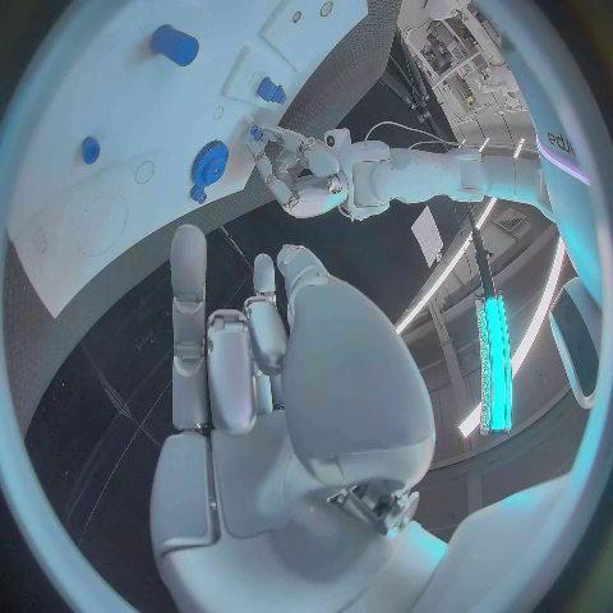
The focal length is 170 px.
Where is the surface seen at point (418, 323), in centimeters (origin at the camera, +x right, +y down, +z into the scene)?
(189.7, 23.5, 240.5)

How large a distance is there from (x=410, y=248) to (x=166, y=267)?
1.385 meters

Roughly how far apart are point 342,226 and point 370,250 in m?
0.219

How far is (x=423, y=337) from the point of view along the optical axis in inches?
86.65

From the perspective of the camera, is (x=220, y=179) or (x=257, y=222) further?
(x=257, y=222)

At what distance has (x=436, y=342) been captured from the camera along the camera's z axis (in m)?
1.928

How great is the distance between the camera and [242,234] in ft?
3.278

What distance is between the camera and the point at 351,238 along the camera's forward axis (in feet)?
3.283

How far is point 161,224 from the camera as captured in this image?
0.190m

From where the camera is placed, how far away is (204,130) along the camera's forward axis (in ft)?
0.478

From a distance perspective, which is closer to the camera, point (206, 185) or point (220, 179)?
point (206, 185)

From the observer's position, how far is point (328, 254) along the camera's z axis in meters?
1.040

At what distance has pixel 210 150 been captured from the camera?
16.9 cm

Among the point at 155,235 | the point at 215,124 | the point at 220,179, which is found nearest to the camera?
the point at 215,124

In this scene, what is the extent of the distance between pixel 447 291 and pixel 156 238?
10.966 feet

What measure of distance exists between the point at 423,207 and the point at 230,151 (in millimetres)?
1180

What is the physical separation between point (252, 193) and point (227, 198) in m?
0.115

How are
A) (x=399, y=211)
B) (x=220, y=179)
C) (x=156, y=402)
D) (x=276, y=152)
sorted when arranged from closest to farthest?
(x=220, y=179) < (x=276, y=152) < (x=156, y=402) < (x=399, y=211)

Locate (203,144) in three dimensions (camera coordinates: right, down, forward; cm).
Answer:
(-12.5, -16.5, 16.2)

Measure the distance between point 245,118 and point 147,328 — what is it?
0.700 m

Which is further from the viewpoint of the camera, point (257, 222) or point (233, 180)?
point (257, 222)

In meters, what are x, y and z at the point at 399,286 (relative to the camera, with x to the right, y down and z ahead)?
(0.670, -0.104, 1.063)

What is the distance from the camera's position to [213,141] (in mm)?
172
